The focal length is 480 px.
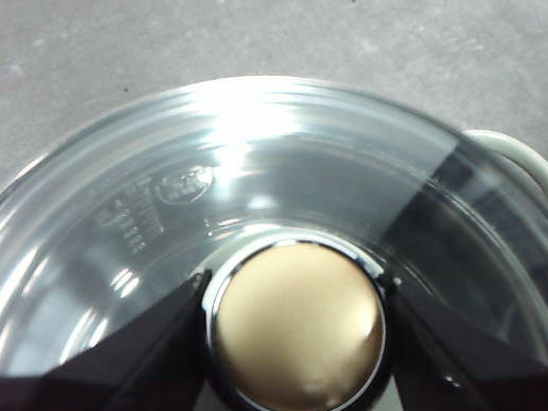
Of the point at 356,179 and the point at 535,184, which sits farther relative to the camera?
the point at 535,184

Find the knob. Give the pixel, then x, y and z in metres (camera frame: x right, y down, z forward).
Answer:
[298, 327], at (0.005, 0.026, 0.103)

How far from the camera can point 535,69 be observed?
16.06 inches

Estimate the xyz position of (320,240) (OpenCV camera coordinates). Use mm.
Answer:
(11, 8, 114)

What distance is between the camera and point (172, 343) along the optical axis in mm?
96

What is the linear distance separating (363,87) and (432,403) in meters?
0.34

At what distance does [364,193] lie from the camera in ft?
0.64

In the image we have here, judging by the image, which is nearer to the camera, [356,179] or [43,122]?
[356,179]

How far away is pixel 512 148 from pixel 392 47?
0.704 feet

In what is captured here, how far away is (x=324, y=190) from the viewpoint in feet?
0.65

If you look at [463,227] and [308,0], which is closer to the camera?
[463,227]

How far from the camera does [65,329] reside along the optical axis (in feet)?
0.62

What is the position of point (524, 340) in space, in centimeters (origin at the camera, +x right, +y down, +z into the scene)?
(8.7, 4.7, 16.8)

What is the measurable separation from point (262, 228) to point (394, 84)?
0.812 ft

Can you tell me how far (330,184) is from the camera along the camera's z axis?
0.645 ft

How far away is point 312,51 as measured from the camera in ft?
1.35

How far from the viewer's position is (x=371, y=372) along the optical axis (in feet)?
0.33

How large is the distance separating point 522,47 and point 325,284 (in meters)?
0.41

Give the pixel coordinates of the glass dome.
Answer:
[268,175]
